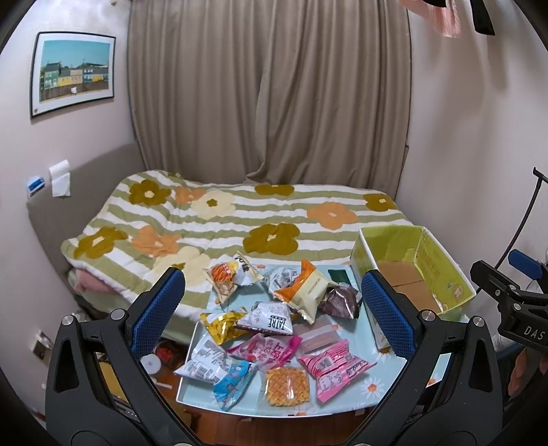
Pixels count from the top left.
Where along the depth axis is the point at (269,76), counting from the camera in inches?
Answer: 46.3 inches
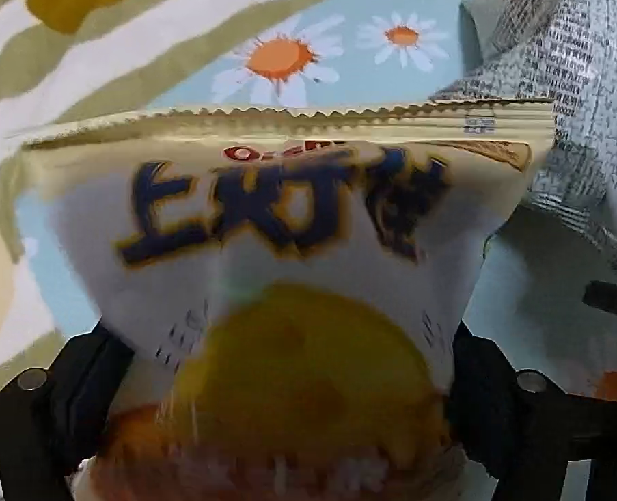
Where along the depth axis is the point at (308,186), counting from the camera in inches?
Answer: 2.6 inches
